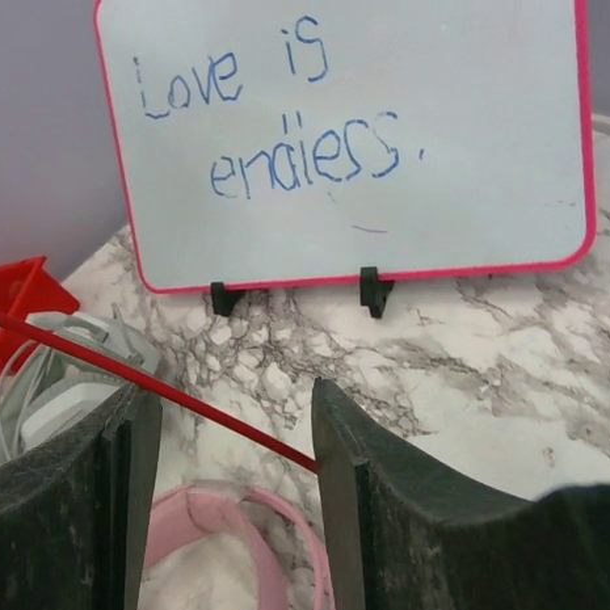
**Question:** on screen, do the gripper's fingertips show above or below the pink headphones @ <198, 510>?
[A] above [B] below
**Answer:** [A] above

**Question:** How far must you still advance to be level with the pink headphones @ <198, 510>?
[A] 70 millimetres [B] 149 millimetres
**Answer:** [A] 70 millimetres

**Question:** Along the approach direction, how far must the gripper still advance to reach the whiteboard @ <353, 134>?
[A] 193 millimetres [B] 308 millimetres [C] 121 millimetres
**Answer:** [B] 308 millimetres

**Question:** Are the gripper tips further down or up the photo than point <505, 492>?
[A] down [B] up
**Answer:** [B] up

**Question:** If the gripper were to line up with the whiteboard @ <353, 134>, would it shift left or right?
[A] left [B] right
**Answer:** [B] right

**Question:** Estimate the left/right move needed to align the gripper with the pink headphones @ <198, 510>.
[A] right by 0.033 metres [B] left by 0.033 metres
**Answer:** [B] left by 0.033 metres

